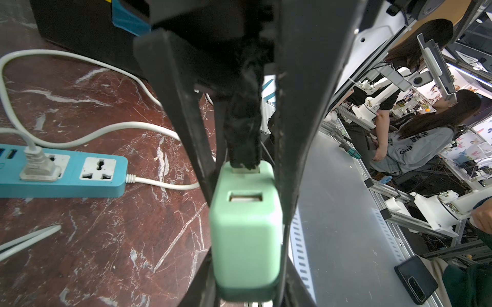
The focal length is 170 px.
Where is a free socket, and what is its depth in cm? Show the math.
Pixel: (99, 168)
Endpoints: (97, 180), (99, 157)
Size in pixels = sqrt((99 - 97)**2 + (180 - 157)**2) = 23 px
Physical size ~ 3.2 cm
Distance = focal length * physical size / size in pixels = 170 * 3.2 / 23 = 23.7 cm
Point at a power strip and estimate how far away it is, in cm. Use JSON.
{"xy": [66, 183], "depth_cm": 20.9}
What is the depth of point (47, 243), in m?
0.19
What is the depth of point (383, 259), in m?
0.46
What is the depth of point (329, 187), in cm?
53.6
